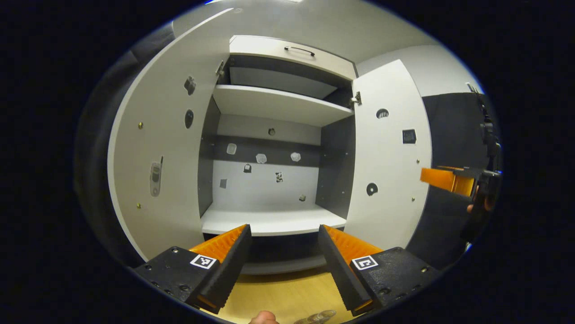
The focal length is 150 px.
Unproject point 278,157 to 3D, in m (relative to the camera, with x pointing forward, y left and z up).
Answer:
(0.628, 0.040, 0.034)

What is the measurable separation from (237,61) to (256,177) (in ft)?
1.755

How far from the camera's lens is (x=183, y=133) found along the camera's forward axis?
189 millimetres

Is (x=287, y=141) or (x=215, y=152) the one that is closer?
(x=215, y=152)

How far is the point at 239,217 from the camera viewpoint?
0.429 metres

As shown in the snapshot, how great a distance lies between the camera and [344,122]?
498 mm

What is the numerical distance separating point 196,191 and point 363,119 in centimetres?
52.2

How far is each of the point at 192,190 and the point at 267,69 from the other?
1.664 ft

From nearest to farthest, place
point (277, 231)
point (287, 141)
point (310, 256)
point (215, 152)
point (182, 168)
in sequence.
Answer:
point (182, 168)
point (277, 231)
point (310, 256)
point (215, 152)
point (287, 141)

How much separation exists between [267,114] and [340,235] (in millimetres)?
554

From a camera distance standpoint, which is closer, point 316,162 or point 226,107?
point 226,107

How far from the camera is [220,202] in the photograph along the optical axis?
54.7 cm

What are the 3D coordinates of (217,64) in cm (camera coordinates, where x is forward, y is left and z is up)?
(24.1, 17.5, 28.3)

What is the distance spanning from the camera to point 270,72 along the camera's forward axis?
1.455 feet

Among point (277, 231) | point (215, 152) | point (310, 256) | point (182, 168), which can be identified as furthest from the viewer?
point (215, 152)

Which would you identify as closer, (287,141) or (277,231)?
(277,231)

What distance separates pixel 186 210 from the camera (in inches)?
8.33

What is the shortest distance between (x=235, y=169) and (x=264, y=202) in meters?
0.211

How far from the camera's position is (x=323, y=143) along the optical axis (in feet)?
2.132

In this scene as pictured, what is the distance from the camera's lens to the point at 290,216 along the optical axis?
1.569 feet

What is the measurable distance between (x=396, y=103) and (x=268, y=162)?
53.9cm

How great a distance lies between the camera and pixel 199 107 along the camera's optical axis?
0.773 ft

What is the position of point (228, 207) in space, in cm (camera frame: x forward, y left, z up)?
(51.0, 23.0, -19.4)
